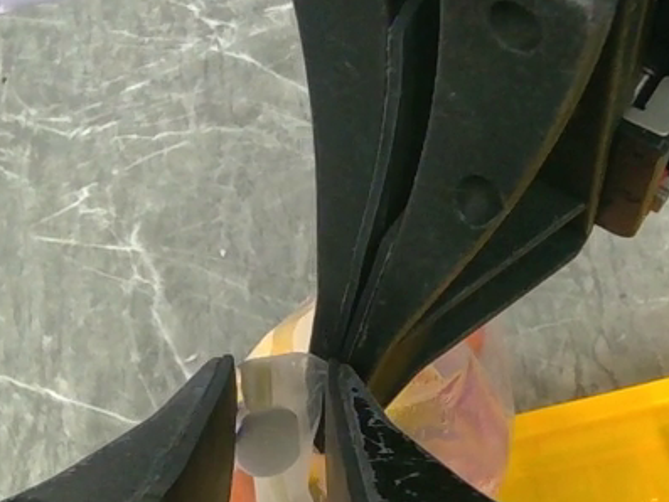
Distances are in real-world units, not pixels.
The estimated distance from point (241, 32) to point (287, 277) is 217mm.
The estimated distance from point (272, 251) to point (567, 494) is 240mm.
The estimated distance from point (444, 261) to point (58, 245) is 490mm.
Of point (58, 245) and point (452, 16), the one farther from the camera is point (58, 245).
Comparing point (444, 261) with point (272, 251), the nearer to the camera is point (444, 261).
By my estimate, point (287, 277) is 488mm from the camera.
